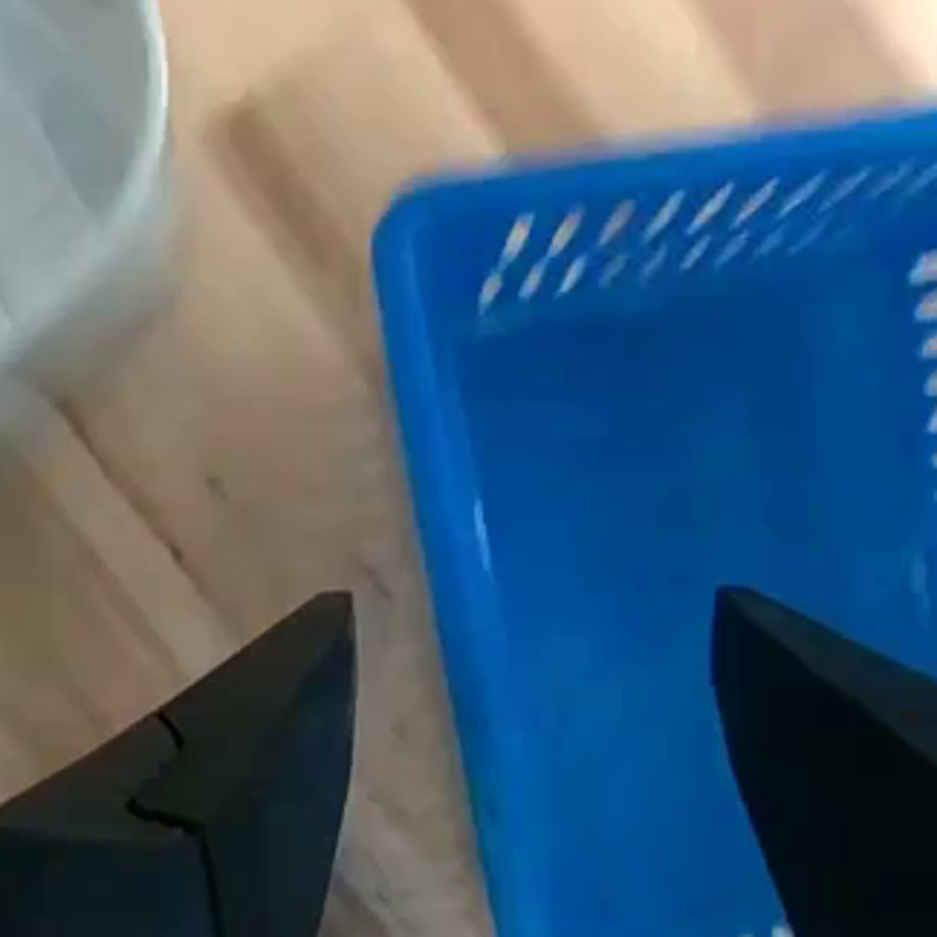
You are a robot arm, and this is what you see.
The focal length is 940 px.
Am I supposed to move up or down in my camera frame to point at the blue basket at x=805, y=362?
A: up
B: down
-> A
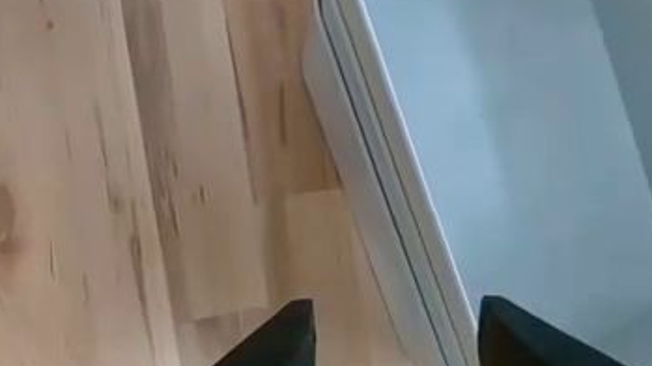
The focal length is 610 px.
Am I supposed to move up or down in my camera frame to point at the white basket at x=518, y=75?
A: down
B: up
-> B
